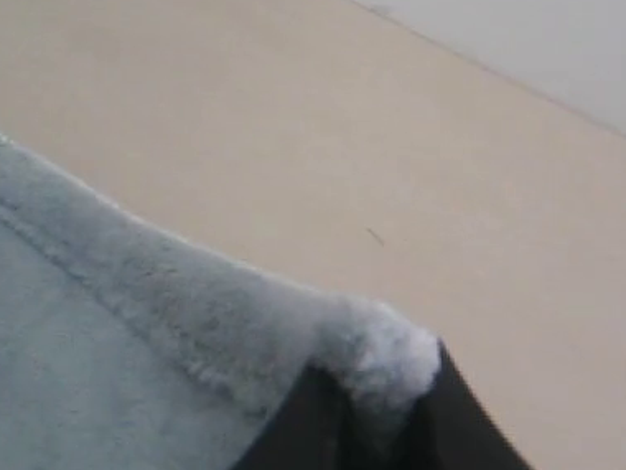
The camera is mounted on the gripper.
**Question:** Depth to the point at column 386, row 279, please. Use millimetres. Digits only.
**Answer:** 569

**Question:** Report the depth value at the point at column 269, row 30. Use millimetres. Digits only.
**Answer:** 707

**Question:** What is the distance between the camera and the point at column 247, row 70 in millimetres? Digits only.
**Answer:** 672

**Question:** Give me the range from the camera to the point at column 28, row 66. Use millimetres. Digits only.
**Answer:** 632

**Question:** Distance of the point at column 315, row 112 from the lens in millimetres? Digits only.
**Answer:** 655

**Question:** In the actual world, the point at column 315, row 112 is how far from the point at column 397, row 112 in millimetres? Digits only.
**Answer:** 71

